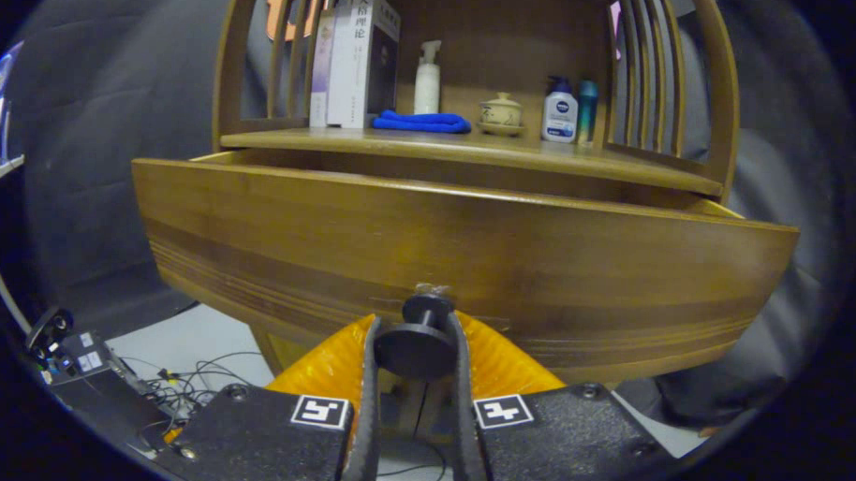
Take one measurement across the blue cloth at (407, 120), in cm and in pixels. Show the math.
Actual size ≈ 14.1 cm
Endpoints: (375, 119), (469, 124)
Apparent size = √((469 − 375)² + (124 − 119)²) = 94 px
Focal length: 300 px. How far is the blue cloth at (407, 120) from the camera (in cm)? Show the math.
Distance = focal length × actual size / apparent size = 300 × 14.1 / 94 = 45.0 cm
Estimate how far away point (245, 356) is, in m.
0.741
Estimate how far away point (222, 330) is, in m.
0.832
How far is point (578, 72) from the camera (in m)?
0.478
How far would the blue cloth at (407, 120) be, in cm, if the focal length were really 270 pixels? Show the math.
Distance = focal length × actual size / apparent size = 270 × 14.1 / 94 = 40.5 cm
